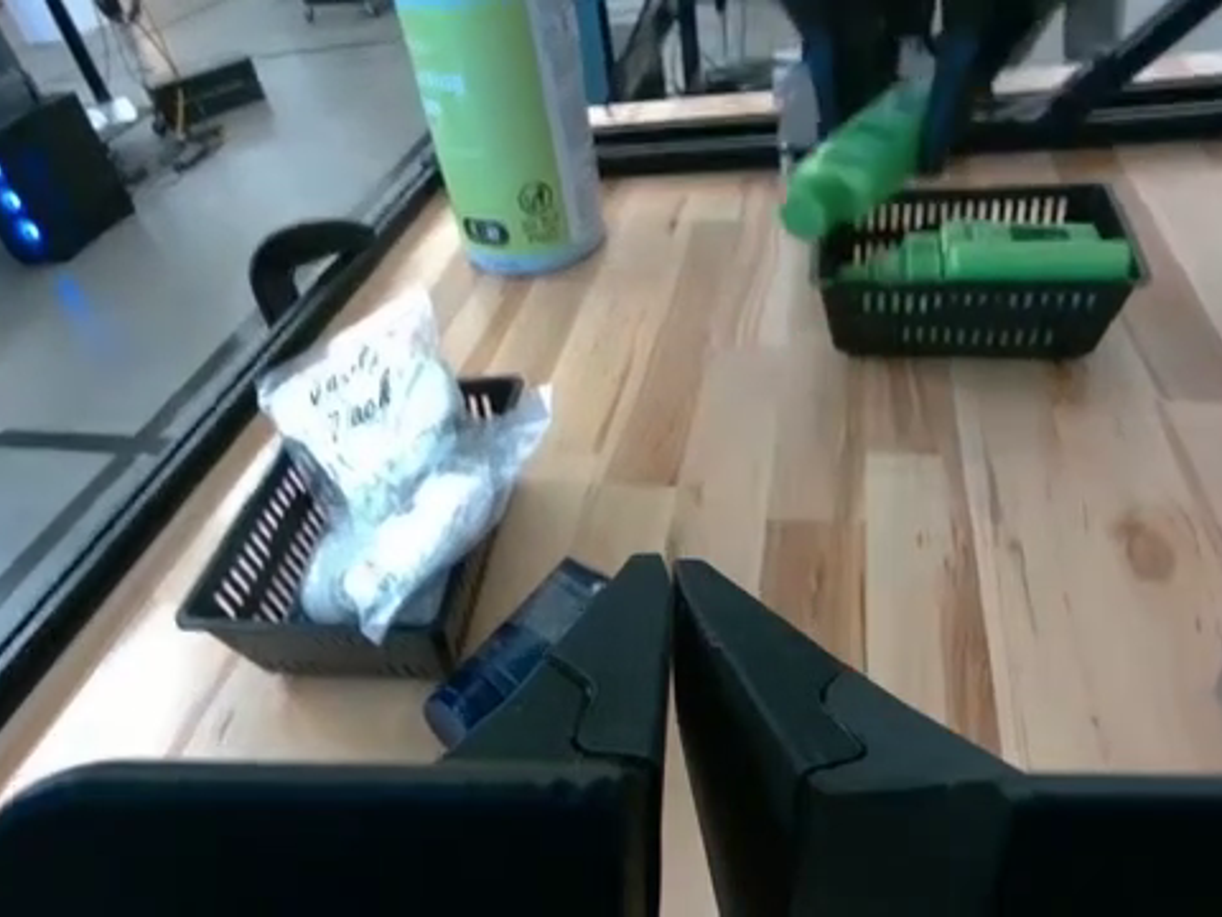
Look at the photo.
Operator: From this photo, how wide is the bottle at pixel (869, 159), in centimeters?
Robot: About 3.8 cm.
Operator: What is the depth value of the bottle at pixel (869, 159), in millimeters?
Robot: Its depth is about 323 mm.
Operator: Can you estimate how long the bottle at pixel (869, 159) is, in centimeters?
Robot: I'd say 7.2 cm.
